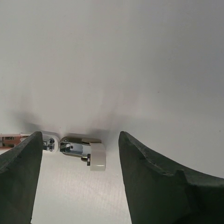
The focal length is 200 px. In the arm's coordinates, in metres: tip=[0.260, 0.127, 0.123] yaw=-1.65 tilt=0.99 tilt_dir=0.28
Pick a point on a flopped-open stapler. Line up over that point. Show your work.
Flopped-open stapler: at (88, 149)
Where the gripper would land: (125, 126)
Error right in the image ≈ -0.041 m
Error up in the image ≈ -0.028 m
Image right, in the arm's axes = (cos(yaw), sin(yaw)) = (cos(-1.65), sin(-1.65)) = (-0.079, -0.997)
Image up, in the arm's axes = (-sin(yaw), cos(yaw)) = (0.997, -0.079)
Move = error right × image right + error up × image up = -0.041 × (-0.079, -0.997) + (-0.028) × (0.997, -0.079) = (-0.025, 0.043) m
New position = tip + move = (0.260, 0.127) + (-0.025, 0.043) = (0.235, 0.170) m
Length of the move = √((-0.025)² + 0.043²) = 0.050 m
Lined up already (within 0.02 m)? 0.050 ≥ 0.02, so no
